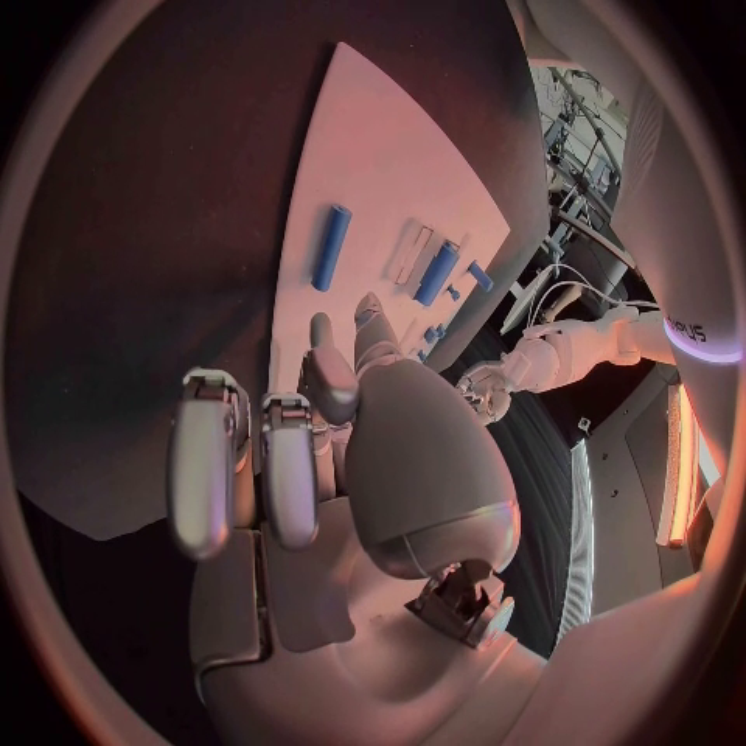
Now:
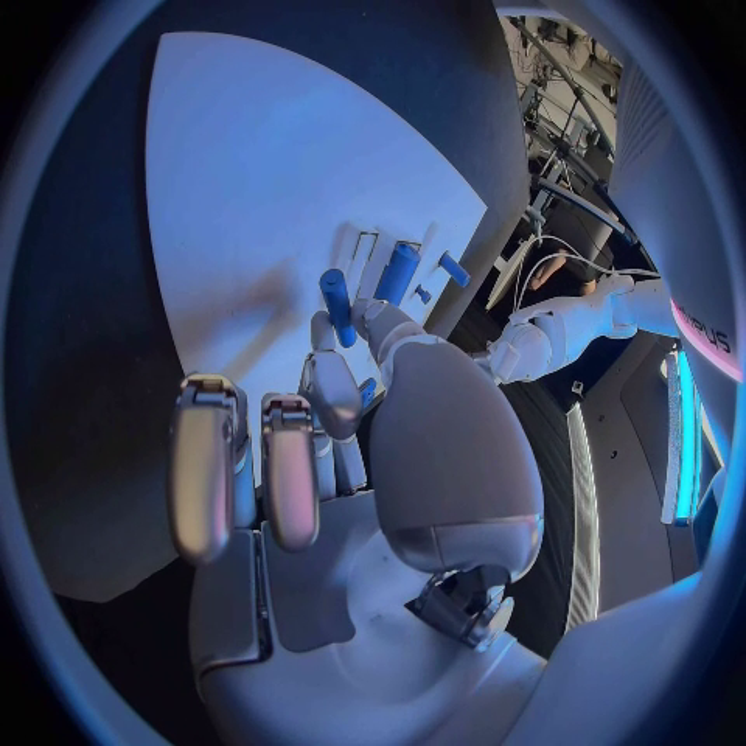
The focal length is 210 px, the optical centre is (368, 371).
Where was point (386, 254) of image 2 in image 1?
[436, 247]
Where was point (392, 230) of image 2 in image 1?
[441, 230]
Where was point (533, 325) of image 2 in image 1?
[544, 340]
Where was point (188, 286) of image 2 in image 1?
[305, 223]
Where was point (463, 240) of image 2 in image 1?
[489, 254]
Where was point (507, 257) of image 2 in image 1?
[524, 284]
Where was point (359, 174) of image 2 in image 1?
[426, 184]
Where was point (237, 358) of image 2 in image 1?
[315, 299]
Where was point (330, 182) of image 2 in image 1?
[408, 184]
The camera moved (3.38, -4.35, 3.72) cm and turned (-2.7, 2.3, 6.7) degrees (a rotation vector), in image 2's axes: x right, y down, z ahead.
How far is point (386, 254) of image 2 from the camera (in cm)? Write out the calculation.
Match in image 1: (436, 247)
Lens distortion: too large to triangulate
Depth ~ 15.8 cm
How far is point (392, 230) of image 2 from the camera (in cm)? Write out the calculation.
Match in image 1: (441, 230)
Lens distortion: too large to triangulate
Depth ~ 16.1 cm
